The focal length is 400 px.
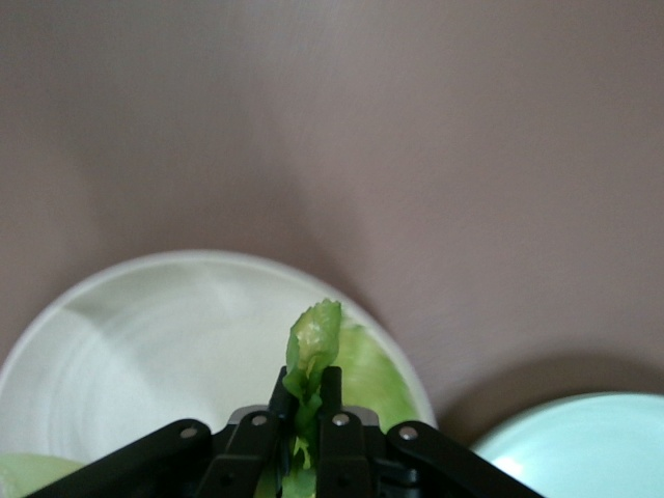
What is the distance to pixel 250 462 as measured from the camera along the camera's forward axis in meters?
0.092

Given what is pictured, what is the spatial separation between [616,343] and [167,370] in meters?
0.246

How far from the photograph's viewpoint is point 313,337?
0.467 feet

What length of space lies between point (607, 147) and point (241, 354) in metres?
0.219

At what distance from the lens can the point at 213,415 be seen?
0.719 ft

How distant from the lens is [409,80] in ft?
0.662

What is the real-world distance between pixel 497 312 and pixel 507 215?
5.3cm

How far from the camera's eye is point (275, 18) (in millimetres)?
198

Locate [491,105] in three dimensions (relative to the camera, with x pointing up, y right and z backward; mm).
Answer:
(75, 79, -203)

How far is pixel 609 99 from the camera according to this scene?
202 millimetres

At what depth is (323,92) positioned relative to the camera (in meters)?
0.203

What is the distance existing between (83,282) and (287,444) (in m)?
0.159

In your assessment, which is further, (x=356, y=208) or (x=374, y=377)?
(x=356, y=208)

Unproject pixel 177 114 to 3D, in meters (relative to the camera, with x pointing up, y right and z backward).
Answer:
(0.071, -0.081, -0.205)

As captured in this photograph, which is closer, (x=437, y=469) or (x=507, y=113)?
(x=437, y=469)

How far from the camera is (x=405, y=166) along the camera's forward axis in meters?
0.208

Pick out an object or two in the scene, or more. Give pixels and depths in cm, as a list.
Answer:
- beige plate [156, 343]: 21.2 cm
- lettuce [313, 343]: 14.2 cm
